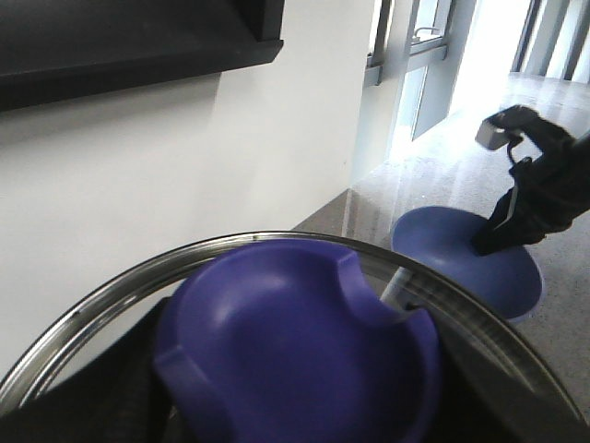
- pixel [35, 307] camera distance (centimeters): 39.0
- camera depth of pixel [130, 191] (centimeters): 44.6
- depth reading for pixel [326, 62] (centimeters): 69.6
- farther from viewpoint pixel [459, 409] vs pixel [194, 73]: pixel [194, 73]
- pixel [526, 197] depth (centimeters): 43.7
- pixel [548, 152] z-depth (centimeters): 42.0
